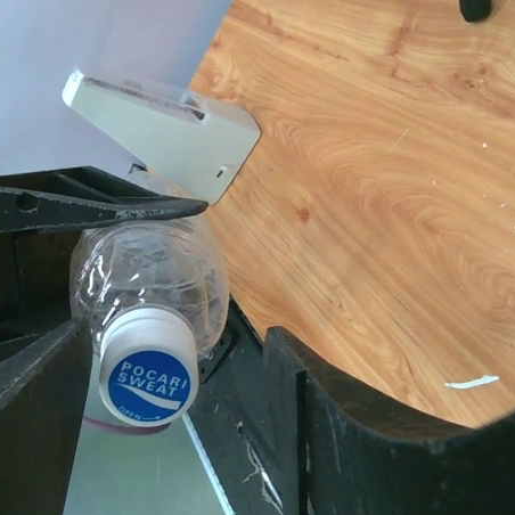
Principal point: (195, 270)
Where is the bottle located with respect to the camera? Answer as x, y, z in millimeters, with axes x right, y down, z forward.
-18, -1, 184
